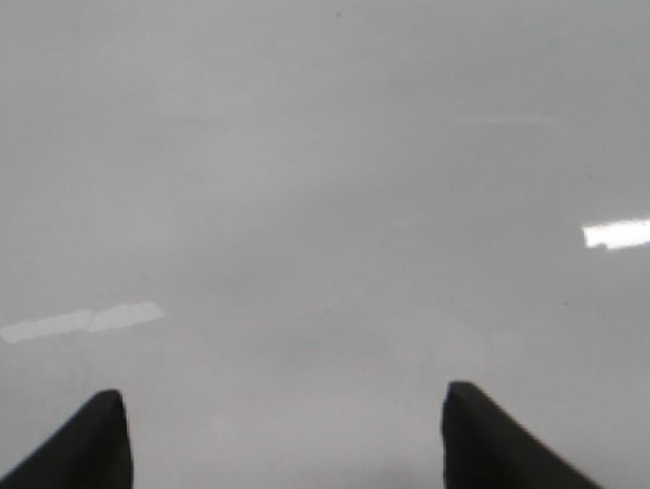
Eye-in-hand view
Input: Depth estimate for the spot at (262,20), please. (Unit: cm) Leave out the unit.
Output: 22.6
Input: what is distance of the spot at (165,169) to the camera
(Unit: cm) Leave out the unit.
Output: 24.3
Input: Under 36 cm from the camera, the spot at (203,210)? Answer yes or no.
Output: yes
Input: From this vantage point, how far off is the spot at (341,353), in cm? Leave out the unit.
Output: 23.8
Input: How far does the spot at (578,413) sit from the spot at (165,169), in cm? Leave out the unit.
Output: 15.9
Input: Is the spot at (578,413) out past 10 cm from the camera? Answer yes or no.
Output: yes
